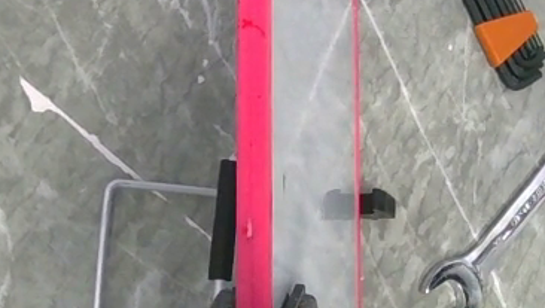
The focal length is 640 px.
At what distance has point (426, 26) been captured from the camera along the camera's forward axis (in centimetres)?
44.9

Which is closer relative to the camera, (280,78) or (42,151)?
(280,78)

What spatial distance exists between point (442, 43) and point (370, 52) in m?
0.058

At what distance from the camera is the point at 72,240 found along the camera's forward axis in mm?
350

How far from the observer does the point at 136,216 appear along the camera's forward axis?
36.3cm

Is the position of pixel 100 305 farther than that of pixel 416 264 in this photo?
No

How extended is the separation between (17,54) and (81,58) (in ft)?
0.108

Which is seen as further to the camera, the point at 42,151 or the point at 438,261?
the point at 438,261

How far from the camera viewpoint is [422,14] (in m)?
0.449

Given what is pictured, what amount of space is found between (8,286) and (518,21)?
377 millimetres

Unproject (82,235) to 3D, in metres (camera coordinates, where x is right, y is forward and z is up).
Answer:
(-0.104, 0.352, -0.045)

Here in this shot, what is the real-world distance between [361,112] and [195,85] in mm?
109

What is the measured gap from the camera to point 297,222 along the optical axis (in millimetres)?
149

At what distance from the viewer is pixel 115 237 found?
0.357 metres

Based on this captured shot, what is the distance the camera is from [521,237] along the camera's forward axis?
449 mm

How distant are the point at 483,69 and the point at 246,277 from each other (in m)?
0.388

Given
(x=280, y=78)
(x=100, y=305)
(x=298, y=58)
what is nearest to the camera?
(x=280, y=78)

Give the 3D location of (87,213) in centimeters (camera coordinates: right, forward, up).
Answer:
(-10.1, 35.5, -3.3)

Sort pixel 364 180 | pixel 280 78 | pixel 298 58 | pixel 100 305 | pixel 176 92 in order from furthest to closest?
pixel 364 180 > pixel 176 92 > pixel 100 305 > pixel 298 58 > pixel 280 78

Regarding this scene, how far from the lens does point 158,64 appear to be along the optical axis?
1.254 ft

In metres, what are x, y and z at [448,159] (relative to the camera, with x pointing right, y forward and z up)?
(0.121, 0.438, -0.005)

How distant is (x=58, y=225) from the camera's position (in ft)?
1.144

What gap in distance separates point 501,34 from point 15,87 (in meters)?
0.320
